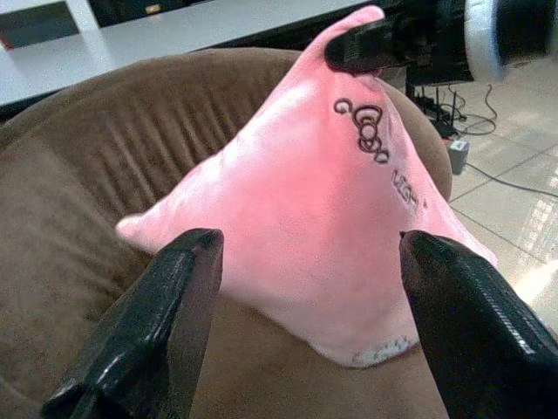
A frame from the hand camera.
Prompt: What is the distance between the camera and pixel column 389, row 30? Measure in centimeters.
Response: The camera sees pixel column 389, row 30 at a depth of 22.8 cm.

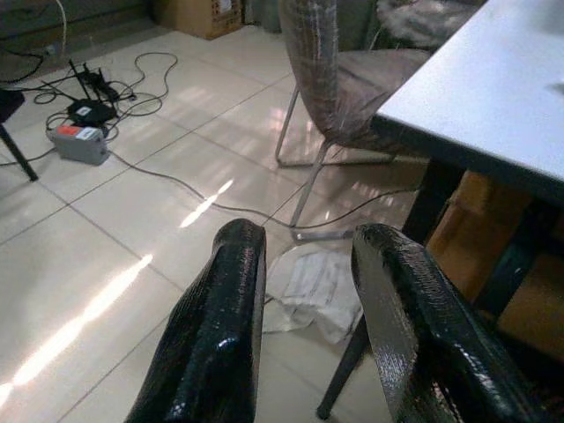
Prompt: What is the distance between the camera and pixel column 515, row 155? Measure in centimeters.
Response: The camera sees pixel column 515, row 155 at a depth of 25.2 cm.

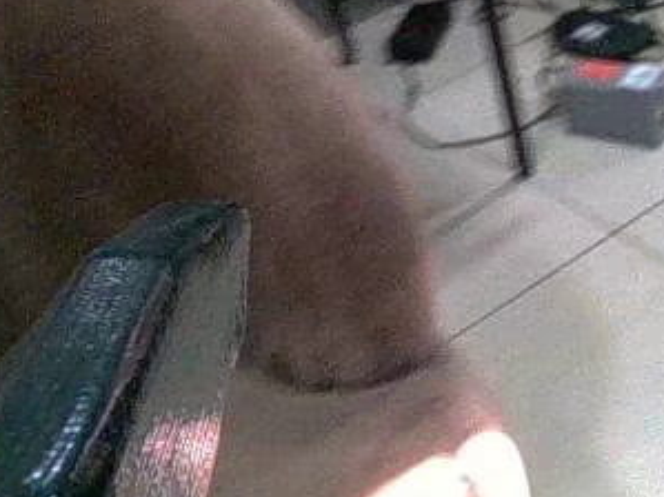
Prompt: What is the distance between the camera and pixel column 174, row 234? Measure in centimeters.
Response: The camera sees pixel column 174, row 234 at a depth of 8.6 cm.

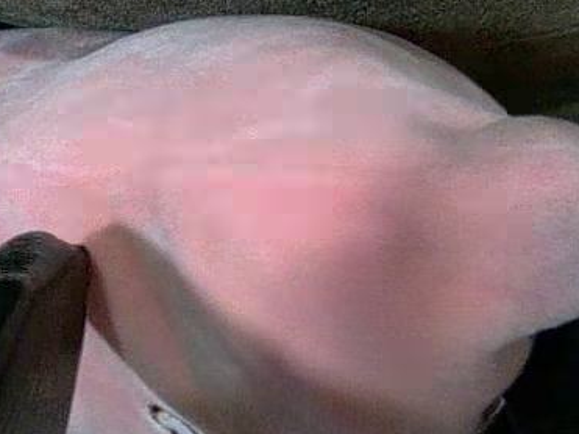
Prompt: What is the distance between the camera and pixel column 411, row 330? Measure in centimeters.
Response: The camera sees pixel column 411, row 330 at a depth of 7.1 cm.

